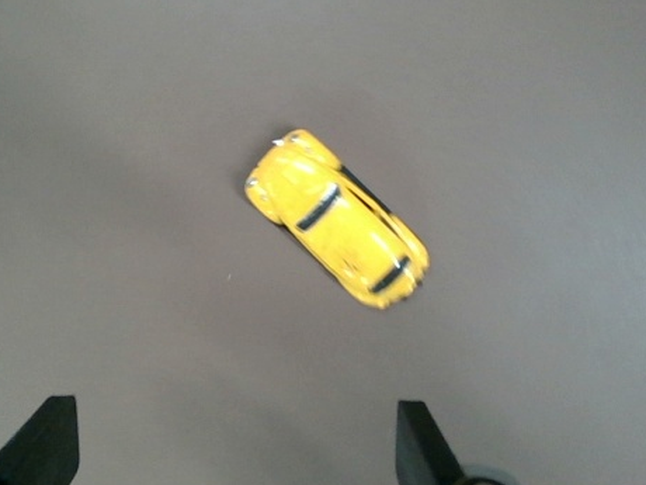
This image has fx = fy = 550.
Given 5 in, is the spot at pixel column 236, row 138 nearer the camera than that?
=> No.
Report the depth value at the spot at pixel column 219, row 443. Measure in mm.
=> 329 mm.
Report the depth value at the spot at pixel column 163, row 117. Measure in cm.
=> 28.6 cm.
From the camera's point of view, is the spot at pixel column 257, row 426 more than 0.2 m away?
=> Yes.
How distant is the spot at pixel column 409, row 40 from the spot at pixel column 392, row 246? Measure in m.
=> 0.109 m.
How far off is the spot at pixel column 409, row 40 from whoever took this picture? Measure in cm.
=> 28.3 cm.
